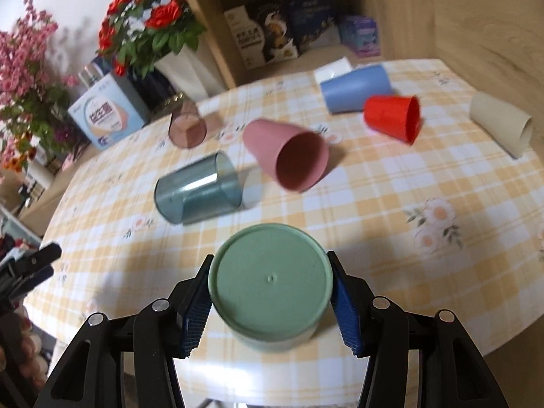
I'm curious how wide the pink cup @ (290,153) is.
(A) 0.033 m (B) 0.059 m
B
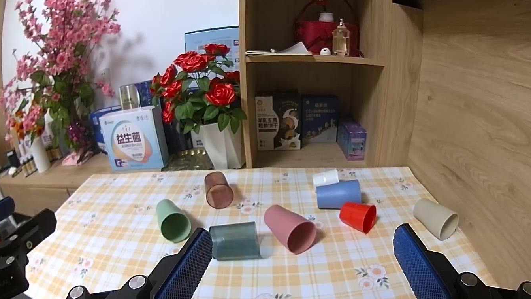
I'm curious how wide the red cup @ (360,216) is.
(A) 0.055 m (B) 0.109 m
A
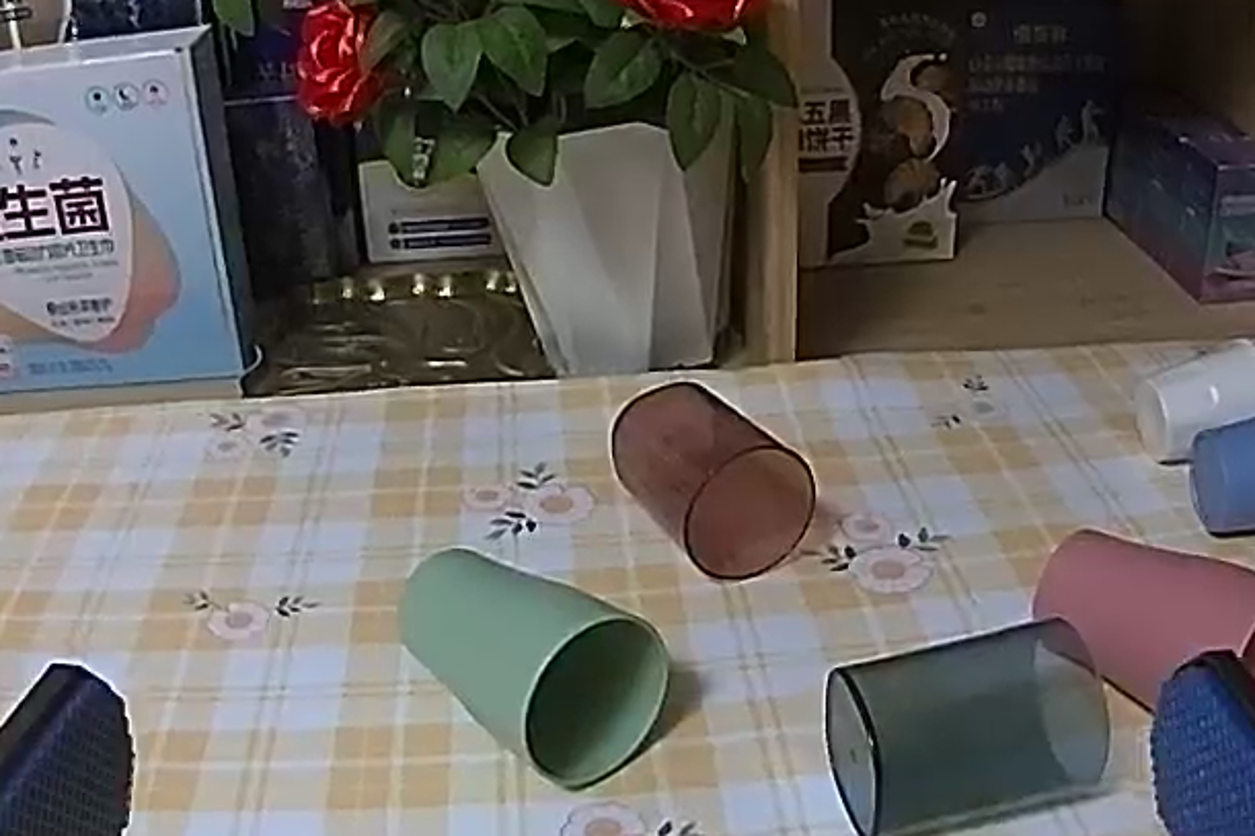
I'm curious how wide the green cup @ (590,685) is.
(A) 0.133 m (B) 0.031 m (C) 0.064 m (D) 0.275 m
C
